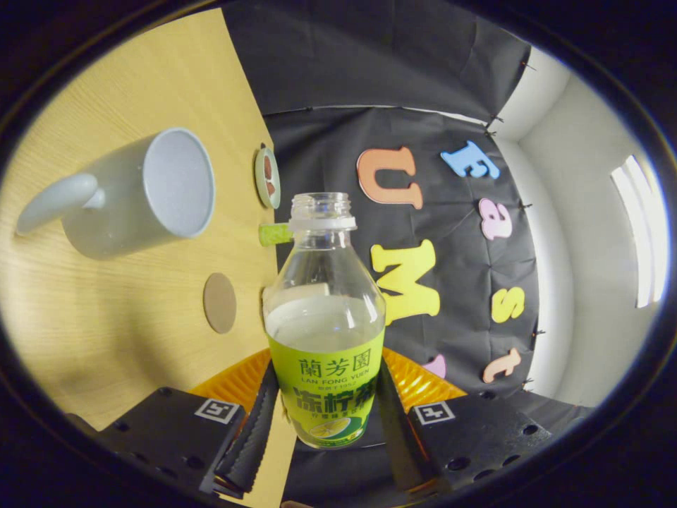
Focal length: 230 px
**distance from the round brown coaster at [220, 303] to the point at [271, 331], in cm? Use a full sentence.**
A straight line from the round brown coaster at [220, 303] to the point at [271, 331] would be 30.5 cm long.

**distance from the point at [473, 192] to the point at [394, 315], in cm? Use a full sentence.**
A straight line from the point at [473, 192] to the point at [394, 315] would be 76.5 cm long.

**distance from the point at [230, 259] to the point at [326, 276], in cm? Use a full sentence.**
A straight line from the point at [230, 259] to the point at [326, 276] would be 38.2 cm long.

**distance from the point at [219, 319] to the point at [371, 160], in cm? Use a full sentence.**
A straight line from the point at [219, 319] to the point at [371, 160] would be 87.2 cm long.

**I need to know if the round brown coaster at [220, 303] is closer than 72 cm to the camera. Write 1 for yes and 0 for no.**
1

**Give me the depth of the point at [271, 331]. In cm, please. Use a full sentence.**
From the viewpoint of this photo, the point at [271, 331] is 9.7 cm away.

